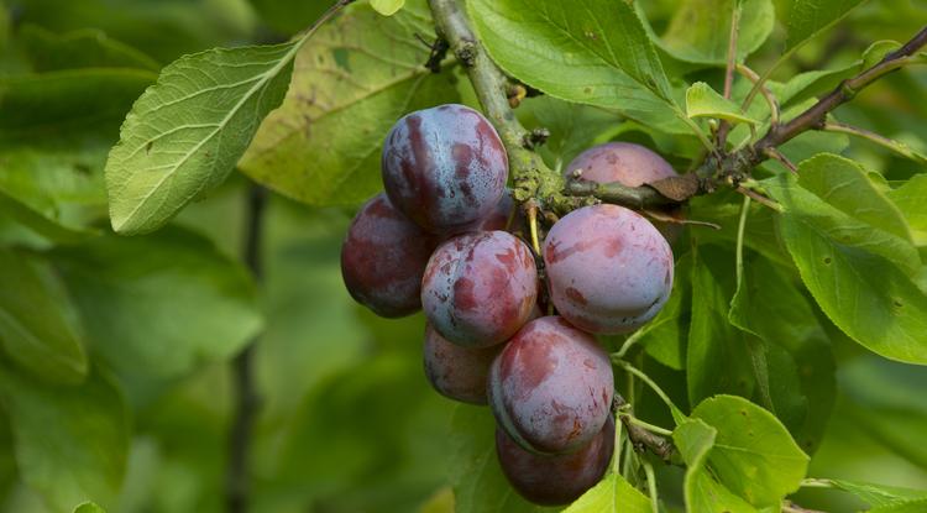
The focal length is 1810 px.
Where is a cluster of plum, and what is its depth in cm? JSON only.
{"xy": [501, 291], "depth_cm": 49.9}
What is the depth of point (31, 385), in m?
0.71
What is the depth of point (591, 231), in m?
0.50
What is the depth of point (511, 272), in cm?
50.2
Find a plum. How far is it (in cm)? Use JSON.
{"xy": [551, 387], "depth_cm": 50.0}
